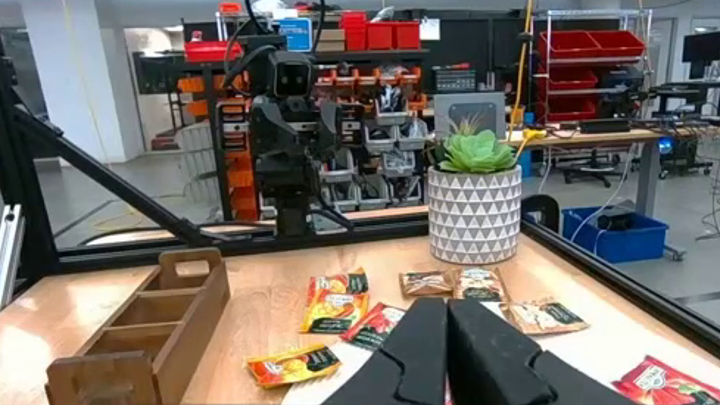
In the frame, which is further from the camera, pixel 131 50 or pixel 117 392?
pixel 131 50

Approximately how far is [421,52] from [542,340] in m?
1.979

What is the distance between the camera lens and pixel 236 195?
7.931ft

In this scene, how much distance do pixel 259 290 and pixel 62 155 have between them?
0.326 metres

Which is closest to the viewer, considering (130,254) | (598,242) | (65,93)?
(130,254)

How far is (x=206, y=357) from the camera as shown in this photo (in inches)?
18.22

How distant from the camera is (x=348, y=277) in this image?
600 mm

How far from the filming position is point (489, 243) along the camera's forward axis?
2.047ft

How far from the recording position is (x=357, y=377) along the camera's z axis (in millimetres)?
65

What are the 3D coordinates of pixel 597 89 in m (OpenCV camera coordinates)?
(1.826, -0.872, 3.577)

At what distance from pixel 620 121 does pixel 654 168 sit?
0.388 metres

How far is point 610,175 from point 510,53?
1.519 meters

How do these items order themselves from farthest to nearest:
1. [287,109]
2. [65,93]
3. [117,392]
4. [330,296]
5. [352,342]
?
[65,93] → [287,109] → [330,296] → [352,342] → [117,392]

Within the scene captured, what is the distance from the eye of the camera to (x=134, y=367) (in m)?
0.351

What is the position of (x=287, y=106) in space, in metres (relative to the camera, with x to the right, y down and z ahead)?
(-0.089, -0.119, 0.614)

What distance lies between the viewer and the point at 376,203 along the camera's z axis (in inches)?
92.29

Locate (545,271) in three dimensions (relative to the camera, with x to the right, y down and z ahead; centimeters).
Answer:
(24.0, 9.0, 59.6)

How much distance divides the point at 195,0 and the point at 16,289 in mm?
4848

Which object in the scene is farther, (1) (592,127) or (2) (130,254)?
(1) (592,127)

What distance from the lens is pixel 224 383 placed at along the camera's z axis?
1.370 feet

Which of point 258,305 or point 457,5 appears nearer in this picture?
point 258,305

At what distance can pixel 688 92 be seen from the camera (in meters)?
4.013

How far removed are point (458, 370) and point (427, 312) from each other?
0.039ft
